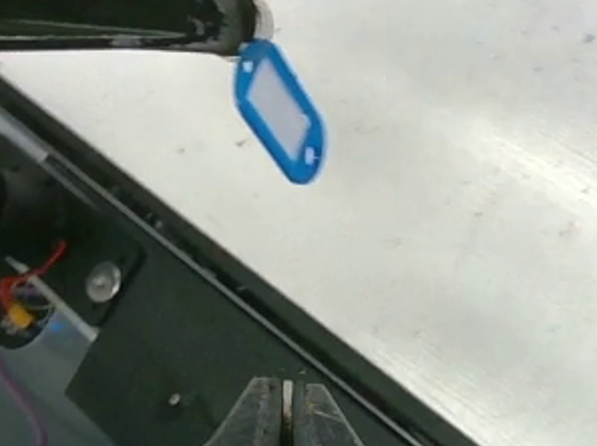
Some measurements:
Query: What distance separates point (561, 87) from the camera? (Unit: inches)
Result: ~17.7in
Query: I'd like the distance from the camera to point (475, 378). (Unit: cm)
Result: ~44.0cm
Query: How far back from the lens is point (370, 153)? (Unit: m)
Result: ~0.500m
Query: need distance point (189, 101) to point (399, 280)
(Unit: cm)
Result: ~21.1cm
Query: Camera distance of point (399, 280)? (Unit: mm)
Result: ~474mm
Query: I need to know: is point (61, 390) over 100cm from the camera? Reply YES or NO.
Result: NO
